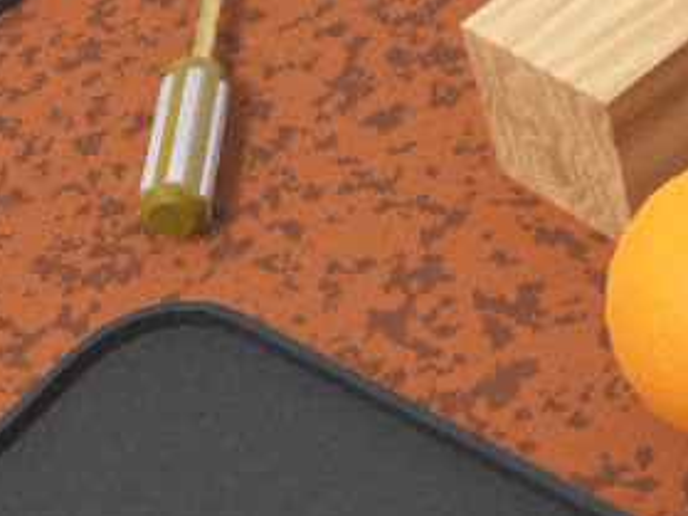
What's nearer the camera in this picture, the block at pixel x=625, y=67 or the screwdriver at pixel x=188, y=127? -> The block
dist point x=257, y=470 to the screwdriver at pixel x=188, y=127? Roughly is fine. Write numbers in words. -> One hundred twenty-five millimetres
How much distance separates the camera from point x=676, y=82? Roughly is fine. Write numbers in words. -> Four hundred sixty-eight millimetres
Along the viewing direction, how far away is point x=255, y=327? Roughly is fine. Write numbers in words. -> Five hundred millimetres
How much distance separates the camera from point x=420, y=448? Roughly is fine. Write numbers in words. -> Four hundred sixty-four millimetres
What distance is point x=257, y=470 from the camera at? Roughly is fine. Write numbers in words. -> Four hundred seventy-four millimetres
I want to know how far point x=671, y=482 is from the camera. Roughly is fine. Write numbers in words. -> Four hundred forty-one millimetres
